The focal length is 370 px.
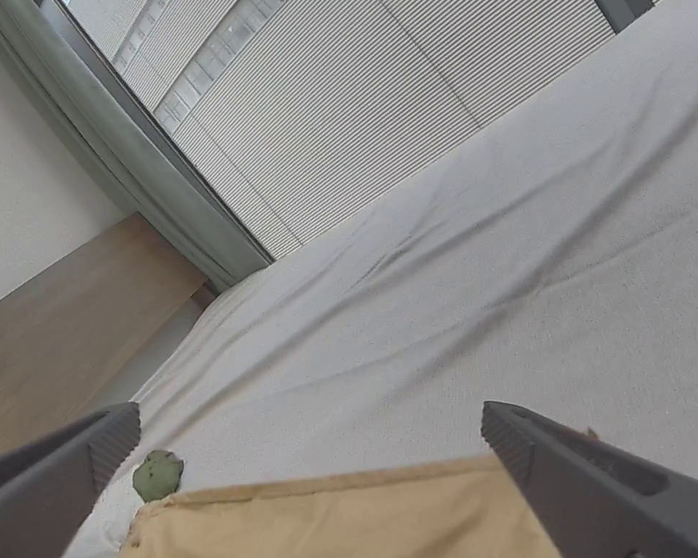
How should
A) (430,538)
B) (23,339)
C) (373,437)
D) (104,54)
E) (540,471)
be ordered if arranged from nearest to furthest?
(540,471) → (430,538) → (373,437) → (23,339) → (104,54)

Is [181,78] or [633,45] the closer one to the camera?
[633,45]

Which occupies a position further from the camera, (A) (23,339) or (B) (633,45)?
(A) (23,339)

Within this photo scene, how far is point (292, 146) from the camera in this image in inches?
44.79

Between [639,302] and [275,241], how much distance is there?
121.6cm

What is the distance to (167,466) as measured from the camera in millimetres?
450

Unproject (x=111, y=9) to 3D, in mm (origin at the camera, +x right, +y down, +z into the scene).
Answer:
(-887, -990, 1012)

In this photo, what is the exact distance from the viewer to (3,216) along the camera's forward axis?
927 mm

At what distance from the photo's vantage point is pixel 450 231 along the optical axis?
51.6 centimetres

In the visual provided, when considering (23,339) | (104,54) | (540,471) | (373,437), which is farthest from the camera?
(104,54)

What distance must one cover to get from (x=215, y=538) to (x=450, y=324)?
298 mm

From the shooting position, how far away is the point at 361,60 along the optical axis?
946 mm

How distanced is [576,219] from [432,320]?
0.173 meters

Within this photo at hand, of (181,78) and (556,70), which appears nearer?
(556,70)

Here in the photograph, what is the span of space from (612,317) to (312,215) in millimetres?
1084

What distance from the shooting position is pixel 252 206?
128.8 cm

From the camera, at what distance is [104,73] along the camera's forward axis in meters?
1.107

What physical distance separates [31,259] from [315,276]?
38.25 inches

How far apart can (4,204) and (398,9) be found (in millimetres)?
1400

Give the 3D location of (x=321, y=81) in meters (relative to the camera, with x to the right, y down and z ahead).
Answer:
(-0.075, -0.576, 1.005)

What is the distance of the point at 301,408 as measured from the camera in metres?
0.418

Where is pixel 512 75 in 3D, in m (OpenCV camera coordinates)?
(0.449, -0.520, 0.871)

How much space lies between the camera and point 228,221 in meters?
1.276
